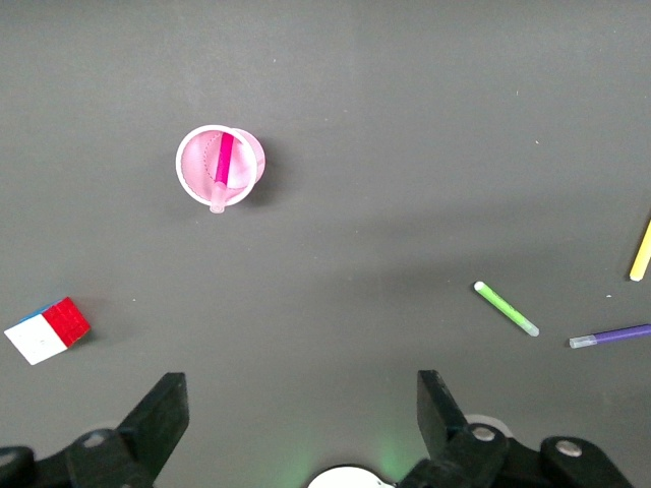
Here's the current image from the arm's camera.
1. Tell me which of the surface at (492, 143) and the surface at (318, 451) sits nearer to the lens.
the surface at (492, 143)
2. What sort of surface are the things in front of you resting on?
A flat grey surface
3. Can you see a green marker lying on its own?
Yes, there is one.
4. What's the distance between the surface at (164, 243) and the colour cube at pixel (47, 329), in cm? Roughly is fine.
approx. 19 centimeters
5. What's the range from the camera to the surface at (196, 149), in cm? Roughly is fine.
approx. 47 centimeters
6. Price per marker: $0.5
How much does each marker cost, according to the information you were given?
Each marker costs $0.5.
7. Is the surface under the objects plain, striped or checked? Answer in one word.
Plain
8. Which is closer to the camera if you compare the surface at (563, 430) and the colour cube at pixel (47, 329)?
the colour cube at pixel (47, 329)
